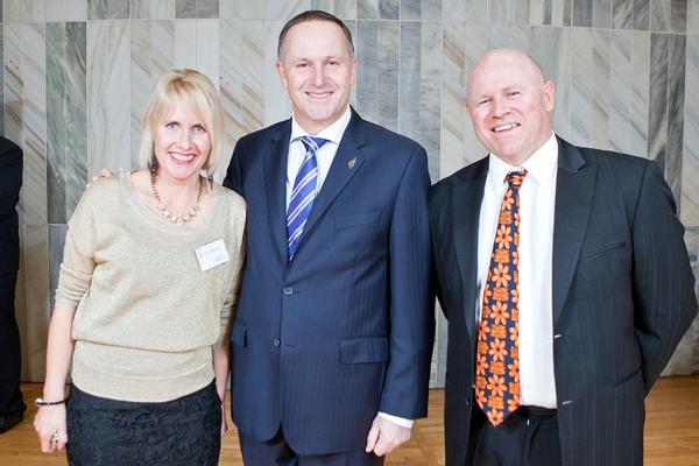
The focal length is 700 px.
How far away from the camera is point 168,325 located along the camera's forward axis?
1823 millimetres

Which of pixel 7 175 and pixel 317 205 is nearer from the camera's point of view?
pixel 317 205

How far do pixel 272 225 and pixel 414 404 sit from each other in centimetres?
64

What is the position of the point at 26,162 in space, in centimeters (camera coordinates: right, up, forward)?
(-223, 49, 479)

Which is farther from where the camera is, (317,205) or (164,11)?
(164,11)

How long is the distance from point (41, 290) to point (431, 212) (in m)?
3.71

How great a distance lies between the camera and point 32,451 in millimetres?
3643

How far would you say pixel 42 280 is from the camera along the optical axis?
4836mm

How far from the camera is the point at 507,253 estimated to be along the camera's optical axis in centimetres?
179

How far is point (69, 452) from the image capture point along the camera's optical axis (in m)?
1.84

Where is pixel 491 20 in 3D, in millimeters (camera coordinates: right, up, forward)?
(956, 1436, 4695)

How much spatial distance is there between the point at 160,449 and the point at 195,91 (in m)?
0.95

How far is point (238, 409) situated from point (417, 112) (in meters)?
3.06

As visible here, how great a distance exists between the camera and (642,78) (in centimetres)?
495

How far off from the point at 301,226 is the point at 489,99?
0.63 m

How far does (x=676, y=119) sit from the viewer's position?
5.05 m

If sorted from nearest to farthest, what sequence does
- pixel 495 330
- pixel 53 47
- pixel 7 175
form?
pixel 495 330, pixel 7 175, pixel 53 47

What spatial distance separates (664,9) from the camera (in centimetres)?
497

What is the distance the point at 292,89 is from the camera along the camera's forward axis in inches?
80.1

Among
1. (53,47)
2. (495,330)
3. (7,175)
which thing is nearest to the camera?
(495,330)

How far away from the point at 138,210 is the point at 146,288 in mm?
207

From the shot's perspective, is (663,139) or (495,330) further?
(663,139)

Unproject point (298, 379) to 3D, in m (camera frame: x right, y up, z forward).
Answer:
(-0.14, -0.41, 1.95)
